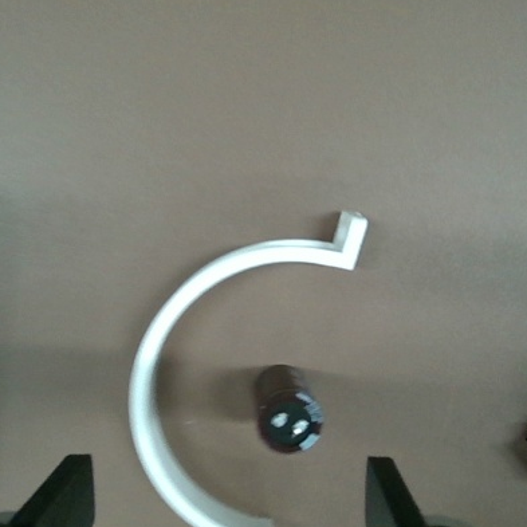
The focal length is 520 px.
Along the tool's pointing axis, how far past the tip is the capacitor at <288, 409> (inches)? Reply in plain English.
For the fingertips to be even with the capacitor at <288, 409>, the arm must advance 2.6 inches.
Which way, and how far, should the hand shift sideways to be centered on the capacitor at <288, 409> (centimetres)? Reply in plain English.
The arm's lateral step to align the jaws with the capacitor at <288, 409> is 2.2 centimetres right.
